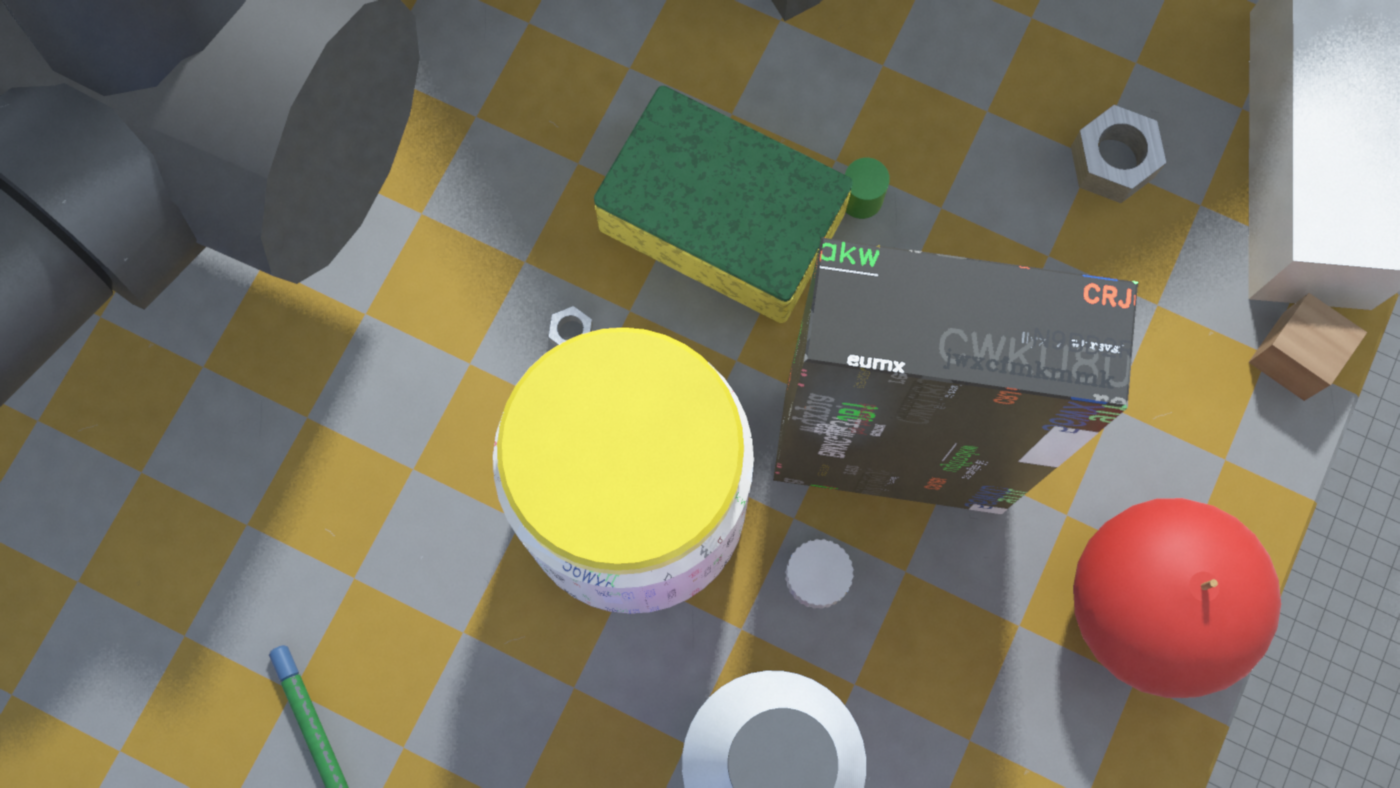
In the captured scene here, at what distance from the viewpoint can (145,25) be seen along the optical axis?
1.476ft

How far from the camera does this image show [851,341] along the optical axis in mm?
428

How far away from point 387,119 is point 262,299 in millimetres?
123

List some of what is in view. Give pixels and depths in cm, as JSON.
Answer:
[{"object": "nut", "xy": [565, 318], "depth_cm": 61.5}, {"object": "sponge", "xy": [721, 203], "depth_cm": 59.5}]

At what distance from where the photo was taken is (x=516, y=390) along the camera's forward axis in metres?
0.500

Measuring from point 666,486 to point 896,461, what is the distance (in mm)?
92

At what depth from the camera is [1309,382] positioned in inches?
23.48

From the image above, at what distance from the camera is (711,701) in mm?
464

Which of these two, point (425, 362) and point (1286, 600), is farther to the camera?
point (1286, 600)

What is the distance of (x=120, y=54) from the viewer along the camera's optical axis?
45.6cm

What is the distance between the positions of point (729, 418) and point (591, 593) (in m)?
0.088

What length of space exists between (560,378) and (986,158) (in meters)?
0.235

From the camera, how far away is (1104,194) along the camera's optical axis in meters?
0.631

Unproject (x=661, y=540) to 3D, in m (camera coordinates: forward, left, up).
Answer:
(0.487, 0.012, -0.047)

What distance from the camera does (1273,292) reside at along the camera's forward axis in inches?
24.11

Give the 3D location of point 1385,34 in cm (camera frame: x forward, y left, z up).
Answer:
(59.8, -27.0, 14.2)

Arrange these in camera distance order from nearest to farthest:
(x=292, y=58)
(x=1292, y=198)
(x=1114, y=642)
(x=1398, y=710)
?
(x=292, y=58) < (x=1114, y=642) < (x=1292, y=198) < (x=1398, y=710)

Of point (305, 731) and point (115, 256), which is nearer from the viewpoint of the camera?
point (115, 256)
